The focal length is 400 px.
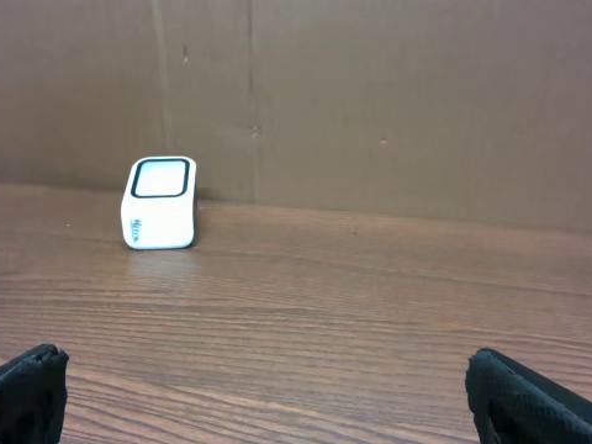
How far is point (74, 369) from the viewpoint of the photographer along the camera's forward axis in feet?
1.067

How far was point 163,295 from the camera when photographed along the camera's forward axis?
42.2 centimetres

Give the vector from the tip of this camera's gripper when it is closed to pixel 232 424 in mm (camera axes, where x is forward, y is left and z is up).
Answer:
(191, 41, -112)

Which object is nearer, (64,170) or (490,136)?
(490,136)

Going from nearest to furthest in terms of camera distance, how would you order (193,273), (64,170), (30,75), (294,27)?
(193,273) < (294,27) < (30,75) < (64,170)

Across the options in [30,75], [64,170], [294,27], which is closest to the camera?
[294,27]

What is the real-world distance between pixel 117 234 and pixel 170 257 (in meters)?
0.105

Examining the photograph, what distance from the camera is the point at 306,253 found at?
51.1cm

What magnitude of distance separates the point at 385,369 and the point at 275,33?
445mm

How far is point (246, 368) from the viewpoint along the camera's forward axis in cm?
33.5

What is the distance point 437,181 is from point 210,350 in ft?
1.340

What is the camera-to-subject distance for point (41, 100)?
64.8 cm

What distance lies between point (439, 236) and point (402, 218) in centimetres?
6.6

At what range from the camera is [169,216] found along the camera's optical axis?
492 mm

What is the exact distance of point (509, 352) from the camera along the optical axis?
36.5 cm

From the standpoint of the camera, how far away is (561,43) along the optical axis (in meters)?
0.499

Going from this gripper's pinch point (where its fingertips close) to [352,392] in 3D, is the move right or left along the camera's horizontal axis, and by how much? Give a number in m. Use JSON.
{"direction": "right", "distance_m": 0.049}

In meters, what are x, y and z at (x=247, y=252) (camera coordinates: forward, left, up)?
(0.510, 0.063, -0.039)

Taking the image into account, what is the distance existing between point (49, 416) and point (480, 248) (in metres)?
0.543

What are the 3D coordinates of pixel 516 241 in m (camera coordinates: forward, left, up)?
(0.561, -0.301, -0.026)

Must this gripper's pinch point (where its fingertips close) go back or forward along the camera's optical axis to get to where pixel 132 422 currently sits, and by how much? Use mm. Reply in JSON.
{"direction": "forward", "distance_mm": 188}

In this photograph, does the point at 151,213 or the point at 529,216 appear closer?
the point at 151,213

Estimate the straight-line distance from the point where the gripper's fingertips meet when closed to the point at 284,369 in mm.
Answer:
256

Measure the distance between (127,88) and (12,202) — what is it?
10.74 inches

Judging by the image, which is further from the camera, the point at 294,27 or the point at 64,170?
the point at 64,170

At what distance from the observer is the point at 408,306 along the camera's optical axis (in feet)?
1.377

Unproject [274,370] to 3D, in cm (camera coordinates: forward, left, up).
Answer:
(33.3, 1.8, -12.4)
